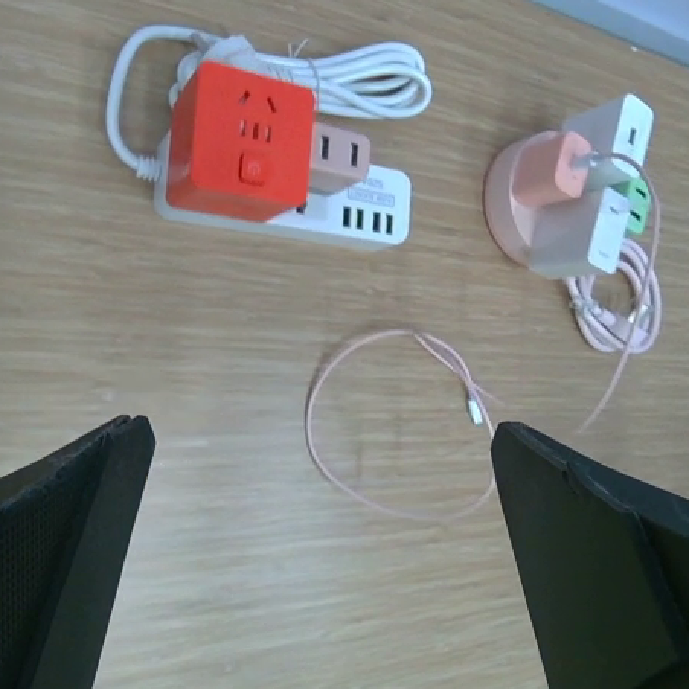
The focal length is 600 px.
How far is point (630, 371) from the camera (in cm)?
54.0
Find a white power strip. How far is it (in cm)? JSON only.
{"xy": [363, 217], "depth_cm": 37.8}
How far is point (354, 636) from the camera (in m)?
0.42
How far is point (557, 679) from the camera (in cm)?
11.0
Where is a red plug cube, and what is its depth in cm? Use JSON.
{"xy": [241, 124], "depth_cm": 28.2}
